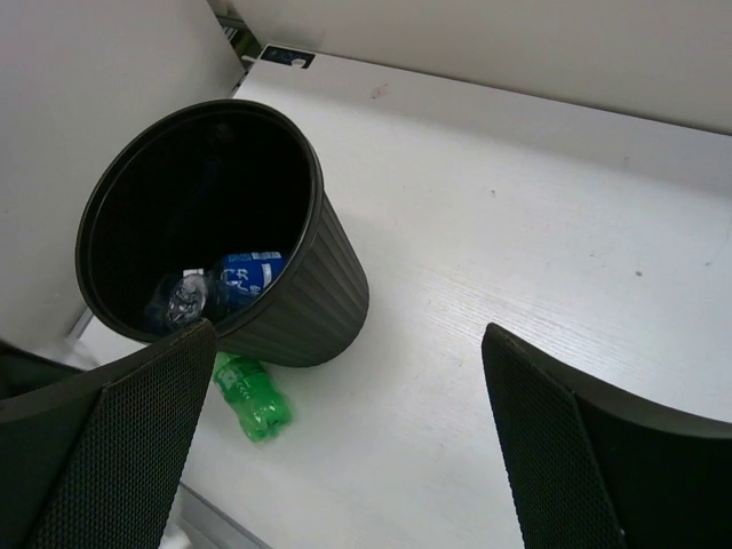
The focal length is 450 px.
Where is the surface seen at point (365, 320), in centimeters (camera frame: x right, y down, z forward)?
(-0.1, 5.2, 59.8)

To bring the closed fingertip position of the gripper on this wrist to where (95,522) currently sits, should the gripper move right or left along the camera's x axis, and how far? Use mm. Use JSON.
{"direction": "left", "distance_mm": 46}

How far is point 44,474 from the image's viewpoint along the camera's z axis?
0.238 ft

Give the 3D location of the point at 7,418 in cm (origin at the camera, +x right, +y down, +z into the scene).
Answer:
(-5.8, 2.2, 7.2)

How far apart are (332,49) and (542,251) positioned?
1.641 ft

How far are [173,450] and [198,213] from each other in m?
0.435

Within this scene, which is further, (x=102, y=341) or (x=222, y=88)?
(x=222, y=88)

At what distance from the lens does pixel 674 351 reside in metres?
0.492

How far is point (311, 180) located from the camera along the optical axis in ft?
1.194

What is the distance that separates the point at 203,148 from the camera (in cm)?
46.1

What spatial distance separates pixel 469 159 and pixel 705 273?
0.322m

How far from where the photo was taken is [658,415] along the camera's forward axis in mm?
75

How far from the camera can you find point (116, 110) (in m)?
0.695

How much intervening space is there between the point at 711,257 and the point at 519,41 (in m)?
0.353

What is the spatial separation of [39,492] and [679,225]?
64.4 centimetres

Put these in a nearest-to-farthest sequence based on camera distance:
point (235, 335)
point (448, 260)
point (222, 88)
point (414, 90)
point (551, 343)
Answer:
1. point (235, 335)
2. point (551, 343)
3. point (448, 260)
4. point (414, 90)
5. point (222, 88)

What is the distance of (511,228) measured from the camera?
0.591 m

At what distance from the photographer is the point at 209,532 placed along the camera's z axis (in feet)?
1.820

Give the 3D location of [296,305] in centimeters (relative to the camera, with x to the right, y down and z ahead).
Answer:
(-6.2, 2.2, 39.9)

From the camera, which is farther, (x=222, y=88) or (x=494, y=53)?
(x=222, y=88)

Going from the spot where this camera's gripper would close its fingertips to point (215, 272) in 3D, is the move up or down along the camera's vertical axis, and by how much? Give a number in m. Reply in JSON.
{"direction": "up", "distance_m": 0.027}

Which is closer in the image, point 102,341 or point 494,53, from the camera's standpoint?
point 494,53

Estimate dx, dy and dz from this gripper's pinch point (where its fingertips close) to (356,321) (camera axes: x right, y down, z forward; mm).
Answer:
(-6, 35, 417)

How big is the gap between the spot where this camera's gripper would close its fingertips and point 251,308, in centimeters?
20.8

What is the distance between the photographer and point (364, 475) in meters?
0.530

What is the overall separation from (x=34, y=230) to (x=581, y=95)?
81.6 centimetres

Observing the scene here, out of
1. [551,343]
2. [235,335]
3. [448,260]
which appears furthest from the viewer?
[448,260]
